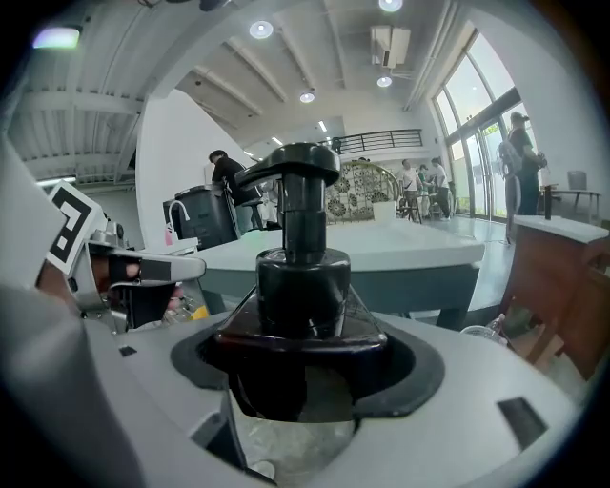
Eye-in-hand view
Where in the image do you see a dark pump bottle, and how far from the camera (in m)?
(302,271), 0.07 m

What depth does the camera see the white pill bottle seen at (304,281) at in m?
I can't spot any white pill bottle.

